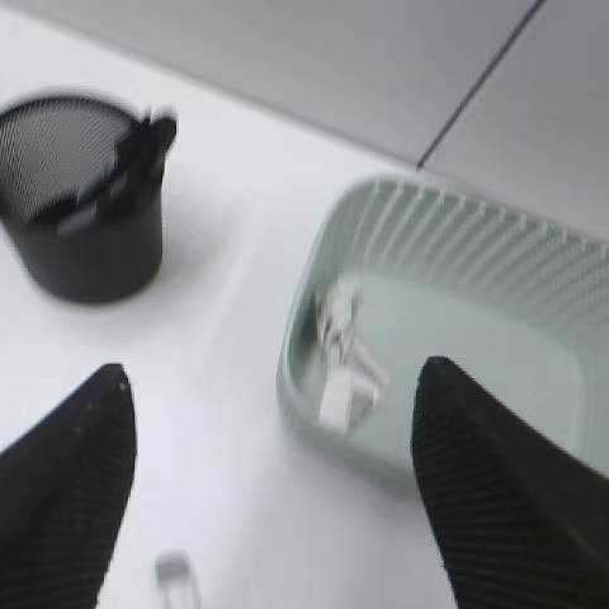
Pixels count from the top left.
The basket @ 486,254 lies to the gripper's right.
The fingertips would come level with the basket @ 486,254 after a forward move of 22.7 centimetres.
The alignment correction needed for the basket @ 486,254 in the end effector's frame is 12.2 centimetres right and 6.0 centimetres down.
